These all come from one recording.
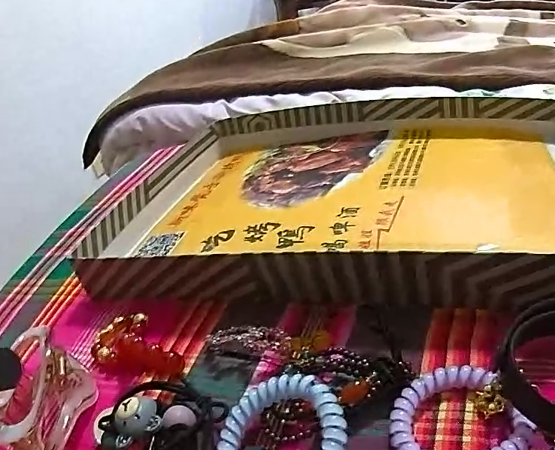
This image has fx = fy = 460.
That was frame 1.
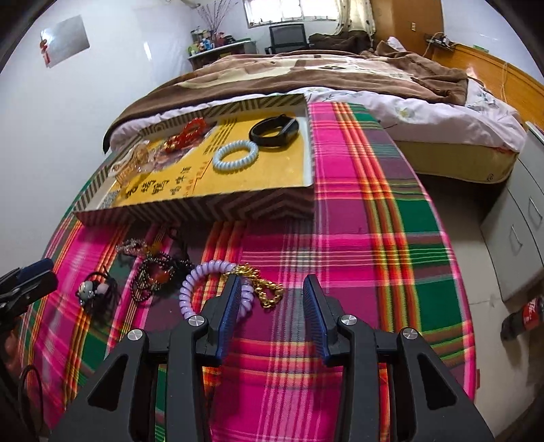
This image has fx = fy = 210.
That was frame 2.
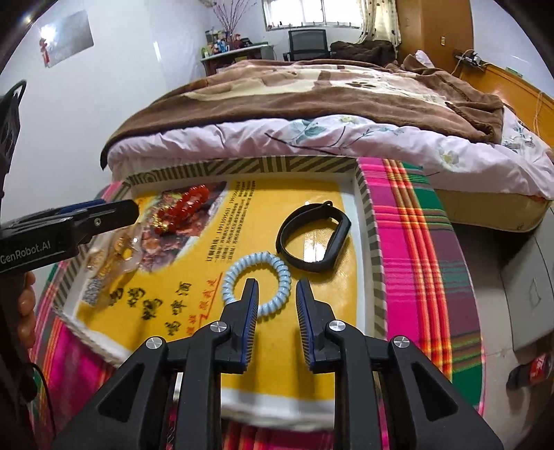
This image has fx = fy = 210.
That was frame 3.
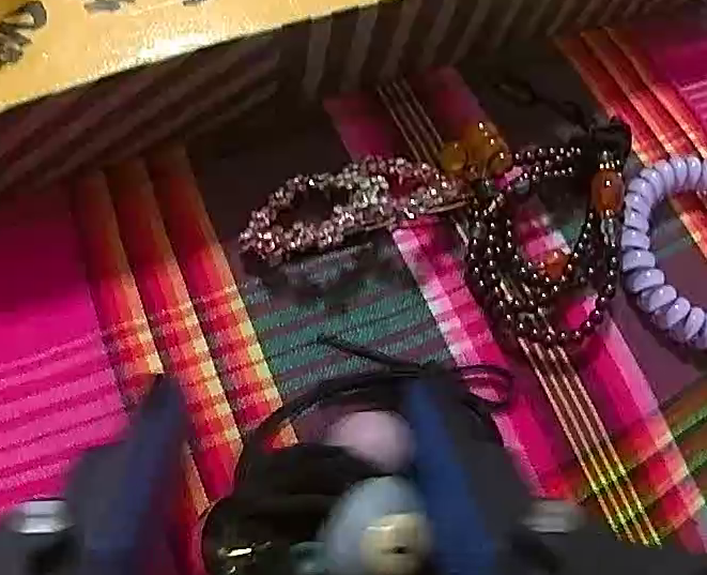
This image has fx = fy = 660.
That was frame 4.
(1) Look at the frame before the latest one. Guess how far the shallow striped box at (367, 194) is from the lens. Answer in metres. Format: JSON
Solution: {"value_m": 0.168}
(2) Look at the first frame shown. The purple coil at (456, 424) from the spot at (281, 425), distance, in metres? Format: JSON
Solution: {"value_m": 0.070}
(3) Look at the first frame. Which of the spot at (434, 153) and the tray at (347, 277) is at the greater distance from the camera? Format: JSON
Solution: {"value": "spot at (434, 153)"}
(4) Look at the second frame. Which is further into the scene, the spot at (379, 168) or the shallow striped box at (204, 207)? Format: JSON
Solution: {"value": "spot at (379, 168)"}
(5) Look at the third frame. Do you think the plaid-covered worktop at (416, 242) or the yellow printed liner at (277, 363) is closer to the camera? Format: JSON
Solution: {"value": "yellow printed liner"}
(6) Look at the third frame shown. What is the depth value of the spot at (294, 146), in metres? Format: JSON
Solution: {"value_m": 0.463}
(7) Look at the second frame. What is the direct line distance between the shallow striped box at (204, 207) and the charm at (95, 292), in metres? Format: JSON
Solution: {"value_m": 0.131}
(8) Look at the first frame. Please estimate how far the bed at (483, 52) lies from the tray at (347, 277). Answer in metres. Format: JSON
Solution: {"value_m": 0.809}
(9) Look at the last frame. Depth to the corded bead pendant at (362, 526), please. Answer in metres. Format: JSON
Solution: {"value_m": 0.094}
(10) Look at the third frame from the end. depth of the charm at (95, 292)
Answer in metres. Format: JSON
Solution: {"value_m": 0.132}
